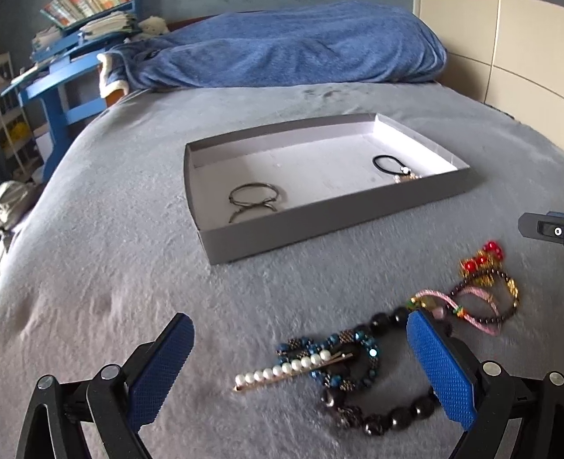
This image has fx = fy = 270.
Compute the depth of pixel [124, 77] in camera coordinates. The estimated depth of pixel [124, 77] from the camera is 0.730 meters.
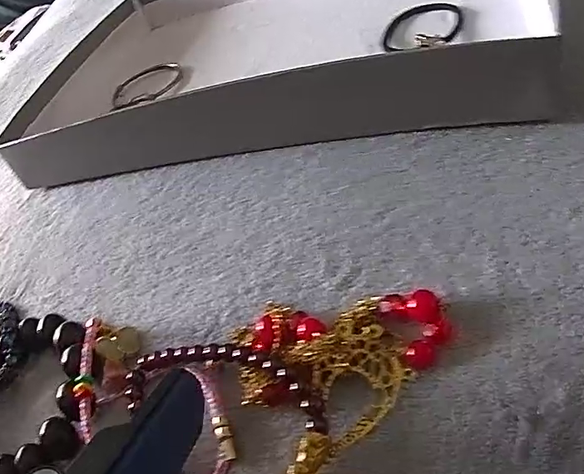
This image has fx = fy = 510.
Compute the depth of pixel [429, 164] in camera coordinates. The estimated depth of pixel [429, 164] from the camera is 0.181 meters.
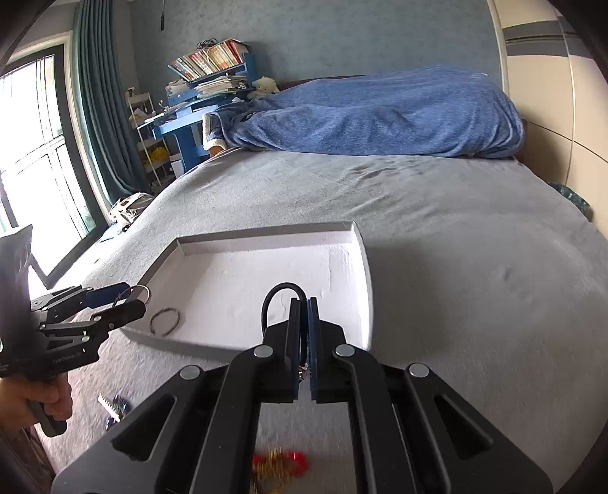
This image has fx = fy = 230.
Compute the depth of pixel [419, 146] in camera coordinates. The estimated depth of pixel [419, 146] from the camera is 0.711 meters.
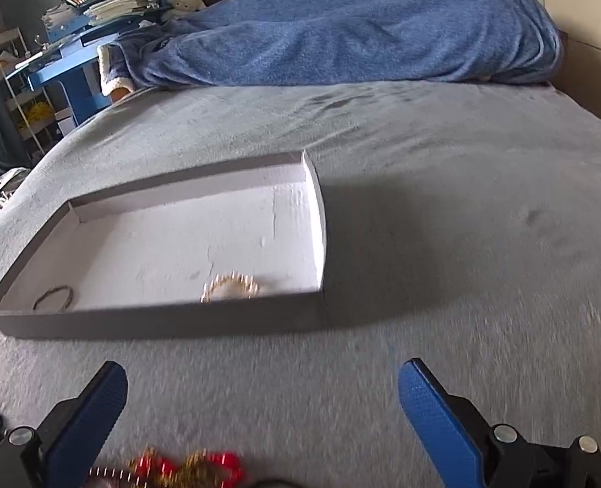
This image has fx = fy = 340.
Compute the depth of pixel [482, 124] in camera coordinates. The estimated depth of pixel [482, 124] from the camera is 0.477 meters.
